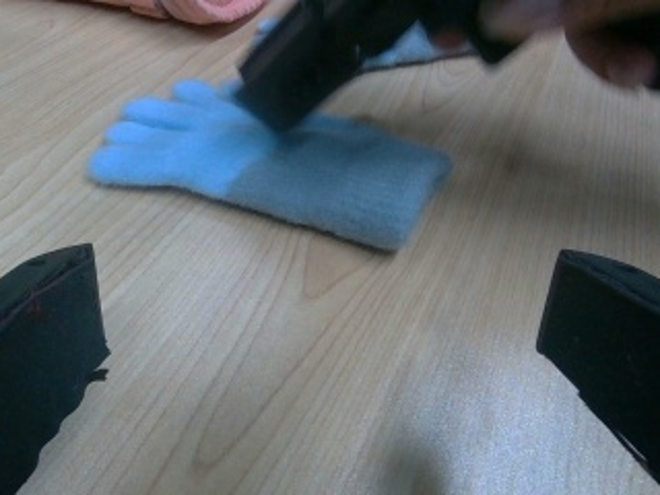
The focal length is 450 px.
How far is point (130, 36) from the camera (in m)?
0.257
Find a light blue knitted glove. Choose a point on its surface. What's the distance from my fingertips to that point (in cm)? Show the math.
Where the fingertips would meet: at (316, 277), depth ≈ 11.4 cm
Light blue knitted glove: at (331, 176), depth ≈ 16.1 cm
Ahead = object depth - fingertip depth = 16.1 - 11.4 = 4.7 cm
Right of the fingertips ≈ 0.9 cm
Down from the fingertips ≈ -3.3 cm
Distance = sqrt(ahead^2 + right^2 + down^2) = sqrt(4.7^2 + 0.9^2 + (-3.3)^2) = 5.8 cm
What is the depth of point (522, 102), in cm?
23.1
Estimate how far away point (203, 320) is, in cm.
13.6
